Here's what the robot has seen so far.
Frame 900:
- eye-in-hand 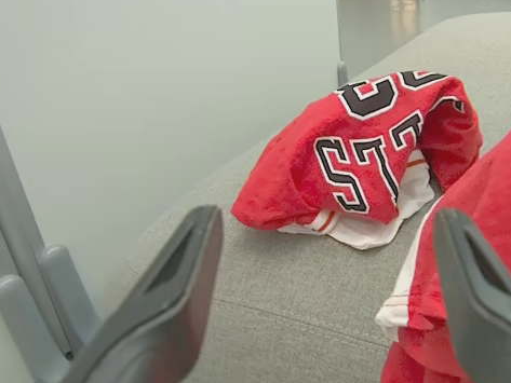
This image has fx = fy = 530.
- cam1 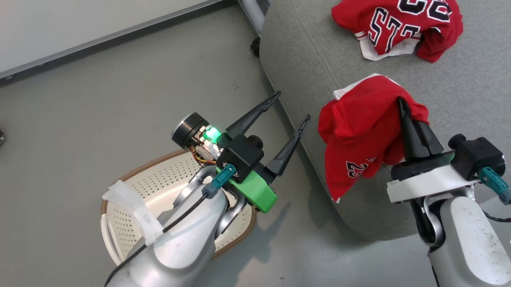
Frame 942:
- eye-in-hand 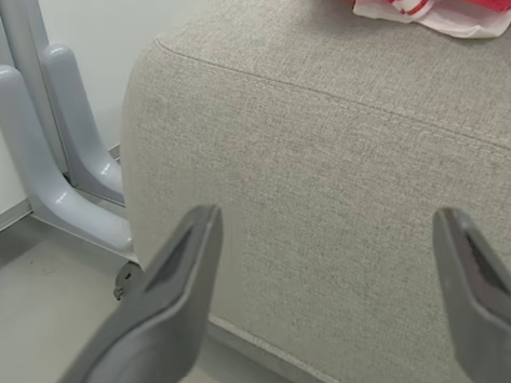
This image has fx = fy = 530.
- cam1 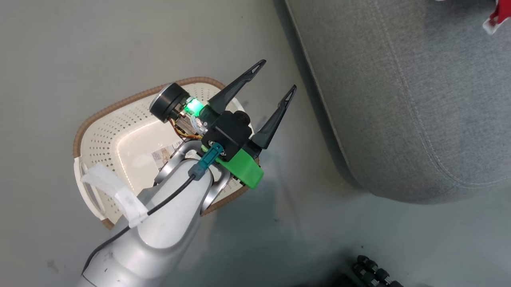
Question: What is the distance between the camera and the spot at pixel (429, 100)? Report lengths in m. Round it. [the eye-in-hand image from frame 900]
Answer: 0.37 m

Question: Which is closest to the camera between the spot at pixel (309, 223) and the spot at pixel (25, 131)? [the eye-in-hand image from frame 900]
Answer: the spot at pixel (309, 223)

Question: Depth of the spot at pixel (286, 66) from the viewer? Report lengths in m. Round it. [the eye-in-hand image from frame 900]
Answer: 1.16 m

